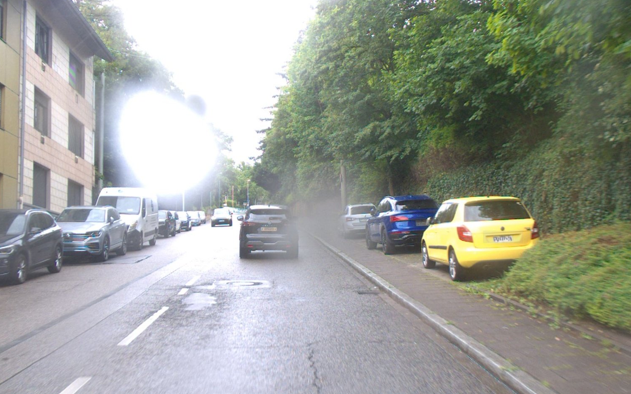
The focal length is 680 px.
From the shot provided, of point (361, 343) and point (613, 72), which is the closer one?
point (361, 343)

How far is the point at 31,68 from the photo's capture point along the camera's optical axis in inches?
951

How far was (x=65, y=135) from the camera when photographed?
91.8 feet

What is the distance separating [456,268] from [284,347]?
625 cm

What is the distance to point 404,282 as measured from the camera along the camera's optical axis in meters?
13.0

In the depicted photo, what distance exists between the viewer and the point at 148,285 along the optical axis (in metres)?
13.3

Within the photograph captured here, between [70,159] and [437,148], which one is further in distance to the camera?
[70,159]

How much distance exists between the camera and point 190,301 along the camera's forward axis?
11108 mm

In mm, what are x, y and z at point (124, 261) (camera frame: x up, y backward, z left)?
(-1897, -20766, 5888)

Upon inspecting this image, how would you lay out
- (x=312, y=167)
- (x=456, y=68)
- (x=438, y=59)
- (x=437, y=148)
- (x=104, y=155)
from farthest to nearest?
1. (x=312, y=167)
2. (x=104, y=155)
3. (x=437, y=148)
4. (x=438, y=59)
5. (x=456, y=68)

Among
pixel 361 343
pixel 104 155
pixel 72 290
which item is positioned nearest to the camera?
pixel 361 343

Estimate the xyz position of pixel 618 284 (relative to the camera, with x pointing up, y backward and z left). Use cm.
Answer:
(-89, -738, -325)

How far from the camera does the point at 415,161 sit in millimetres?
31787

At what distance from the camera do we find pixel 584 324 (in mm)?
7544

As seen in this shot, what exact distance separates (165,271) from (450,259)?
702cm

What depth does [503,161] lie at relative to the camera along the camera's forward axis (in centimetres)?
2006

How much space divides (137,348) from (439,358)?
320 centimetres

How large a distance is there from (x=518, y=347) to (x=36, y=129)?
862 inches

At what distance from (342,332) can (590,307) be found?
110 inches

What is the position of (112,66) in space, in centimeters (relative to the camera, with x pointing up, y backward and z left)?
(707, -3835, 1153)

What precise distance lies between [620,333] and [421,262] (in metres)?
10.0

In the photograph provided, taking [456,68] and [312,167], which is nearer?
[456,68]

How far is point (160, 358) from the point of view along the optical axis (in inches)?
270
